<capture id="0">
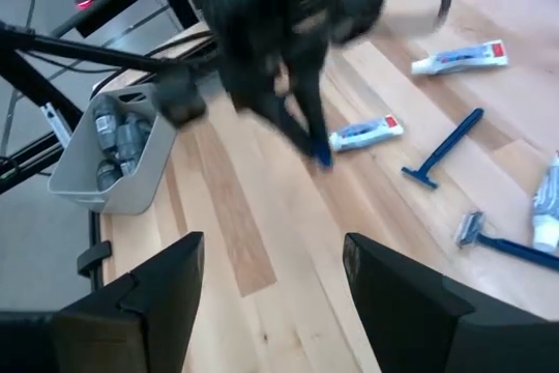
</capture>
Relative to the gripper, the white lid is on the right.
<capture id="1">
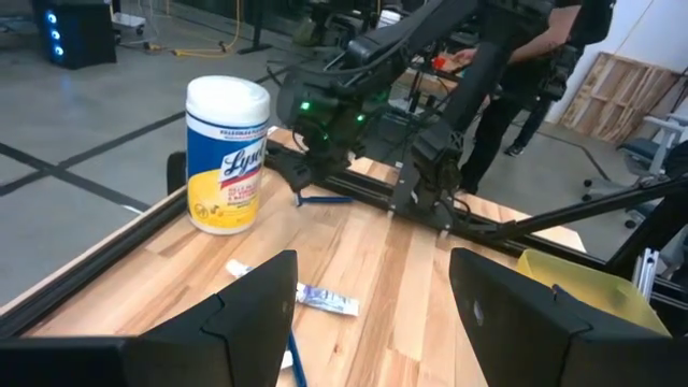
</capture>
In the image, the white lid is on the left.
